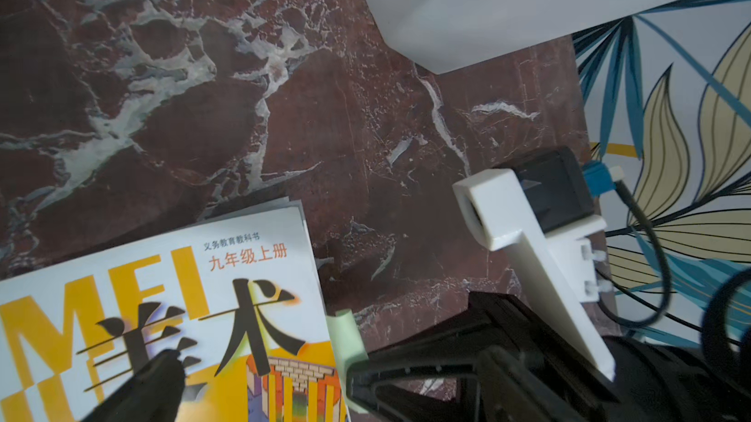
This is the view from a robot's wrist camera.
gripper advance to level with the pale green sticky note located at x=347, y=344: 4.6 cm
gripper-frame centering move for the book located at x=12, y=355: Left: 13.4 cm and down: 3.0 cm
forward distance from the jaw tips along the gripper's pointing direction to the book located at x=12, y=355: 2.3 cm
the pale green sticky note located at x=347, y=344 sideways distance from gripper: Right: 0.9 cm
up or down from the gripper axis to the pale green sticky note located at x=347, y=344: Down
